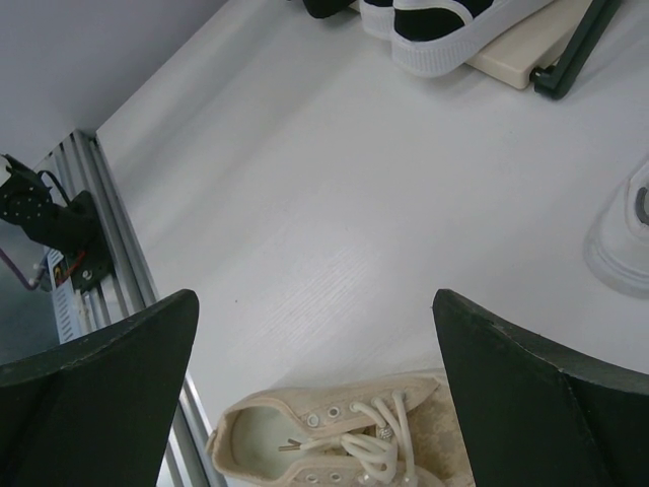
Scanning the photo from top to bottom, do you reach the white shoe at (616, 253) before the black-and-white sneaker at (438, 35)? Answer in JSON. -> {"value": "no"}
Working leftmost-first in the camera view, which should be grasped before the other, the white shoe at (616, 253) or the black-and-white sneaker at (438, 35)? Answer in JSON. -> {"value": "the black-and-white sneaker"}
In a left-right mirrored copy of the photo, which side of the white shoe at (616, 253) is the black-and-white sneaker at (438, 35) on, right or left? Answer in JSON. -> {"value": "right"}
